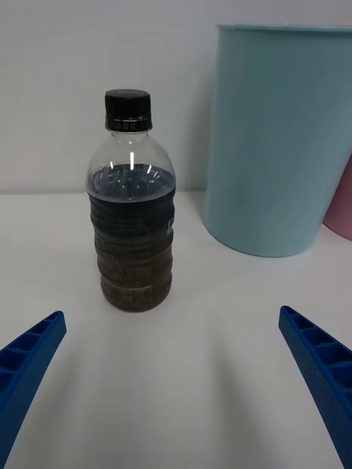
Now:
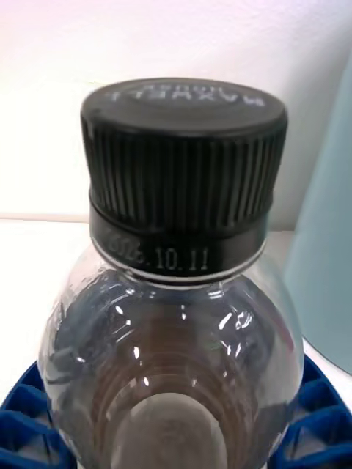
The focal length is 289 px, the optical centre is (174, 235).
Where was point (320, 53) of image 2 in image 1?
[213, 75]
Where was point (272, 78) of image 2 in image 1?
[187, 89]
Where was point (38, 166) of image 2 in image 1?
[35, 151]
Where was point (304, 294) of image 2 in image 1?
[213, 210]
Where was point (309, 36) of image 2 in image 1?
[205, 66]
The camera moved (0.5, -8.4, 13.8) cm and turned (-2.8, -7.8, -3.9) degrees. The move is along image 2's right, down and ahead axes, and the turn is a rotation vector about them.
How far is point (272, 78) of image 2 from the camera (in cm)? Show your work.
Same point in image 1: (187, 89)
Lens distortion: small
With the camera's turn undone = (187, 89) rotated by (2.8, 7.8, 3.9) degrees = (239, 71)
Disparity in x = 239 - 272 = -33 px
Pixels from centre = 239 - 174 = 65 px
Depth = (focal length × move right - pixels from centre × move ahead) / disparity = (289 × 0.5 - 65 × 13.8) / (-33) = (144.5 - 897) / (-33) = -752.5 / (-33) = 22.8 cm
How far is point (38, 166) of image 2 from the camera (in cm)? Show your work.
Same point in image 1: (35, 151)
Lens distortion: small
With the camera's turn undone = (35, 151) rotated by (2.8, 7.8, 3.9) degrees = (85, 133)
Disparity in x = 85 - 38 = 47 px
Pixels from centre = 85 - 174 = -89 px
Depth = (focal length × move right - pixels from centre × move ahead) / disparity = (289 × 0.5 - (-89) × 13.8) / 47 = (144.5 - (-1228.2)) / 47 = 1372.7 / 47 = 29.2 cm
